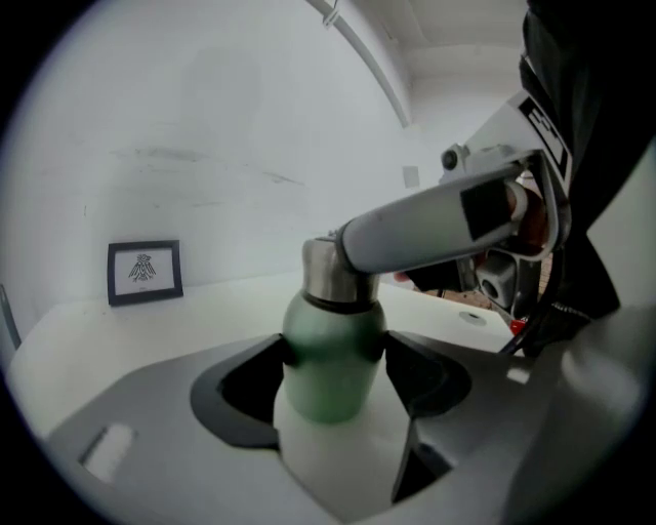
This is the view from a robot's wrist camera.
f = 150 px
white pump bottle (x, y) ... no white pump bottle visible
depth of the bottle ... 8 cm
